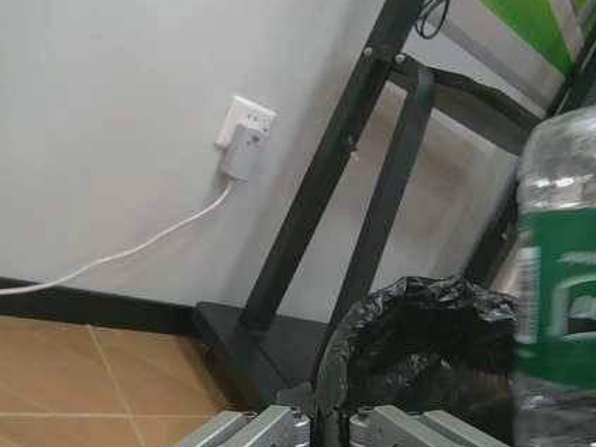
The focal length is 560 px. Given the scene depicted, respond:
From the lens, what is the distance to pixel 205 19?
0.821 m

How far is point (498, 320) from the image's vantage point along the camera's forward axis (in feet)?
0.878

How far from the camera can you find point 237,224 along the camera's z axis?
0.989 m

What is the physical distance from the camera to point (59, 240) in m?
0.830

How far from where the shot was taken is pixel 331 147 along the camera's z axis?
876 millimetres

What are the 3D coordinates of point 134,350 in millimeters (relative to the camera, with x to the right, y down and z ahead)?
(-269, 209, 894)

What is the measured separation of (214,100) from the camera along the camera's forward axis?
34.53 inches

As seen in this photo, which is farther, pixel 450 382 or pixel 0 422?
pixel 0 422

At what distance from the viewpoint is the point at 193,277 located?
0.983 m

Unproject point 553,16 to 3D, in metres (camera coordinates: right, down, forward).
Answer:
(0.534, -0.431, 1.201)

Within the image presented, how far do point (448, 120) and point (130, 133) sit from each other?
0.657 metres

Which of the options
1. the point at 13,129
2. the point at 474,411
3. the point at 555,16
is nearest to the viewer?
the point at 474,411

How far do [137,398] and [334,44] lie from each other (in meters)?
0.644

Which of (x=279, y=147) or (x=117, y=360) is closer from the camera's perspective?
(x=117, y=360)

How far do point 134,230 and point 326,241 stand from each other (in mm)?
396

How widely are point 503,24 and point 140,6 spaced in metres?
0.730

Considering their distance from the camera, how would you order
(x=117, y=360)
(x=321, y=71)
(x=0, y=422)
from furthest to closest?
(x=321, y=71) > (x=117, y=360) > (x=0, y=422)

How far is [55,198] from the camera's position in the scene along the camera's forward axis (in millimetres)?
804

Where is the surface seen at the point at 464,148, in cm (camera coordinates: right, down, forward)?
(36.1, -16.0, 122.7)

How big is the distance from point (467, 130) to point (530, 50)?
0.215 meters

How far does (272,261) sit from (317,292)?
0.269 meters

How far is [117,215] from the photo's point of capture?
86.4 centimetres
